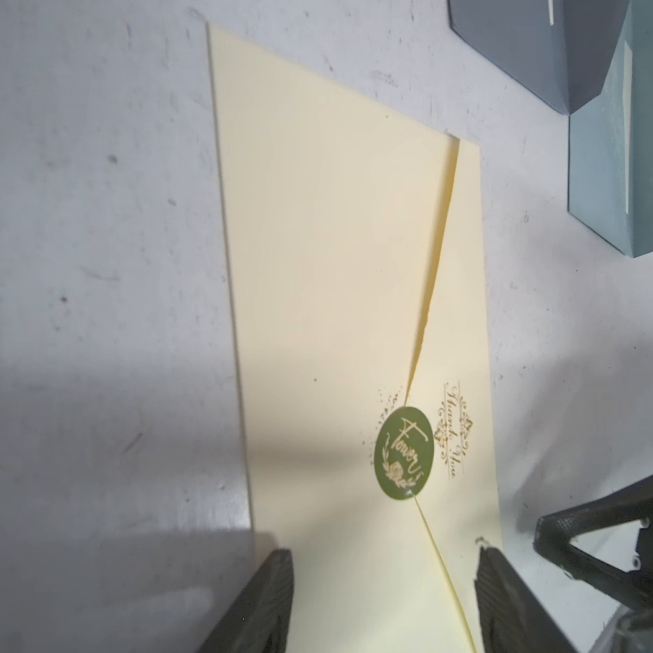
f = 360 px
[request] State the distance between the gripper fingertips and the envelope at (351,191). I need it in cm.
[reply] Around 10.1 cm, I'd say.
[request] What is the distance that the fingertips are from the round green sticker at (406,433)? I need it in cm.
[reply] Something like 4.5 cm.
